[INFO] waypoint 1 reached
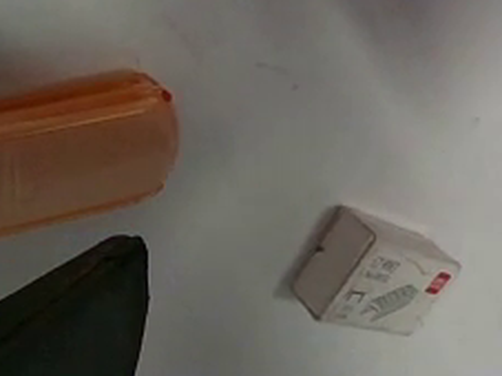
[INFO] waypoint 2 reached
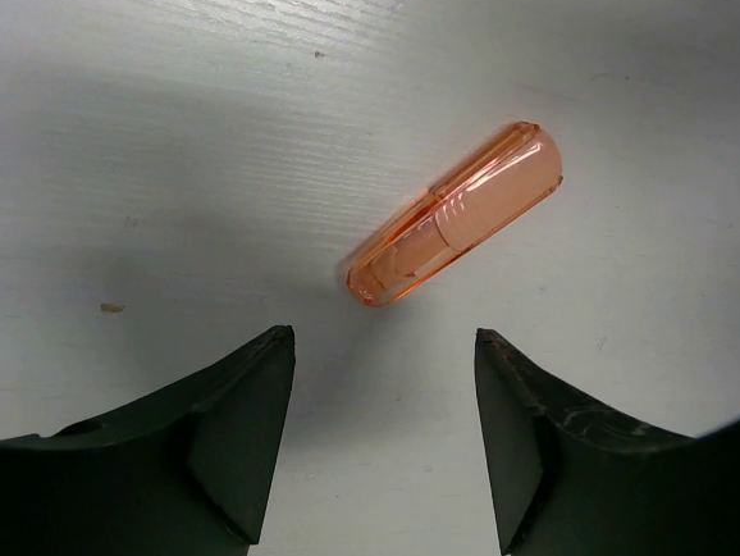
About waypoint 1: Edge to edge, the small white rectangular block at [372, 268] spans 0.035 m.
